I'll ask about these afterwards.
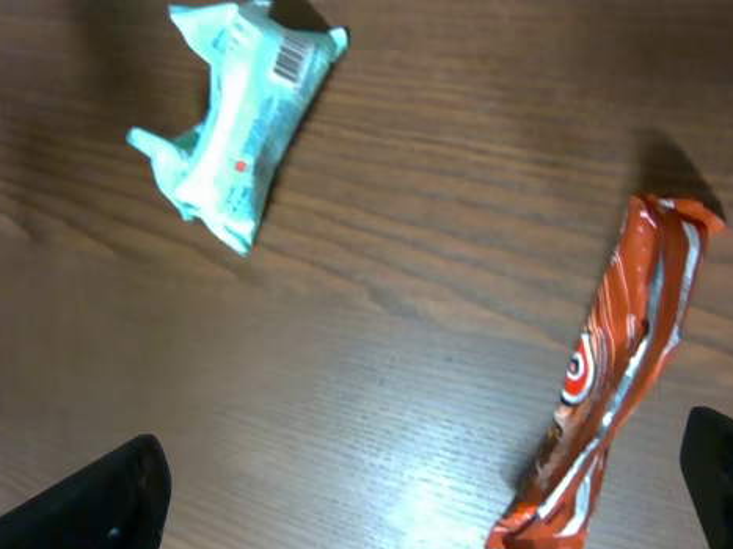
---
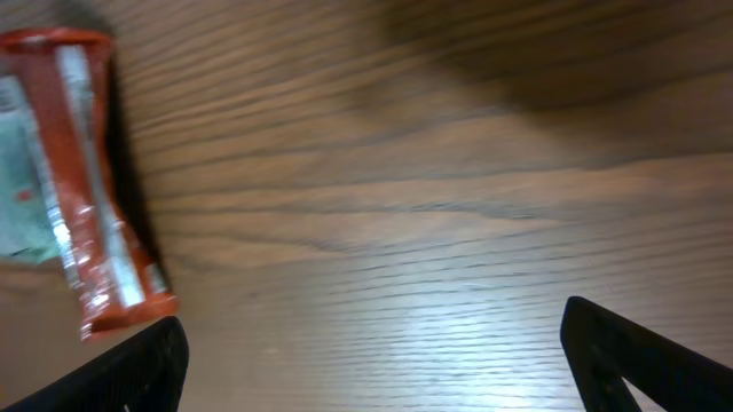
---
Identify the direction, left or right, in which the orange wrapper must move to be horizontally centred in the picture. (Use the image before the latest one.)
left

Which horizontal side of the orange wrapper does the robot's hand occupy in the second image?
right

